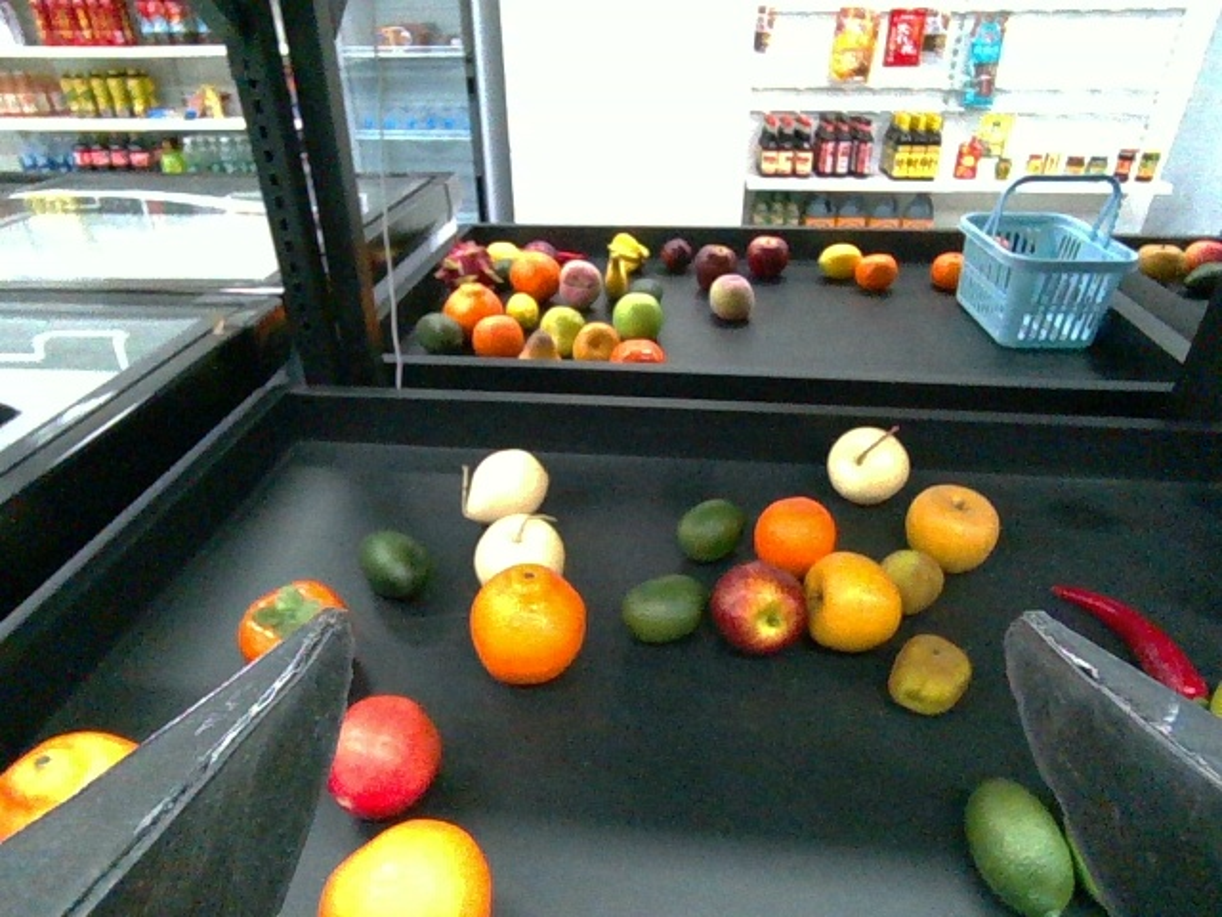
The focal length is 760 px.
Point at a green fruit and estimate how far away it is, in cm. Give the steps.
Location: (663, 610)
Endpoints: (624, 622), (708, 594)
Size in pixels = √((708 - 624)² + (622 - 594)²) = 89 px
Actual size ≈ 7.9 cm
Distance from the camera = focal length × actual size / size in pixels = 760 × 7.9 / 89 = 67.5 cm
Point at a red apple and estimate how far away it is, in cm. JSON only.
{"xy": [388, 753], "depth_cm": 50.1}
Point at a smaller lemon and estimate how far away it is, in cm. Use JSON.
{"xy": [524, 310], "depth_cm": 132.6}
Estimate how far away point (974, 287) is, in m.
1.373
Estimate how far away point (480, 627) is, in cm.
61.3
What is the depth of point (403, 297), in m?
1.287
